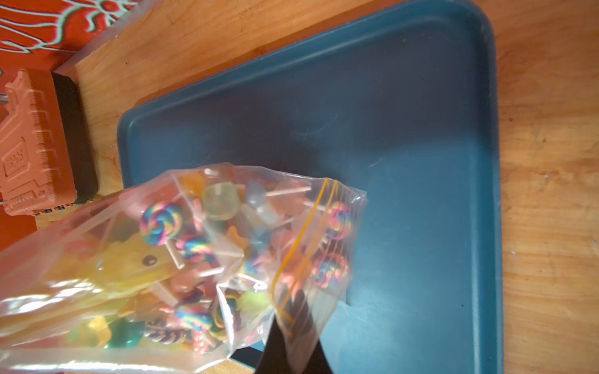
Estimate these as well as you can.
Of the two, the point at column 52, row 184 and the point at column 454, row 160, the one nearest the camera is the point at column 454, row 160.
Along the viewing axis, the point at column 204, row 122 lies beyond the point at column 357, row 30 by 76 mm.
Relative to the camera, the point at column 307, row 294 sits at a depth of 70 mm.
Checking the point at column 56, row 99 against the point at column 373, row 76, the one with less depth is the point at column 373, row 76.
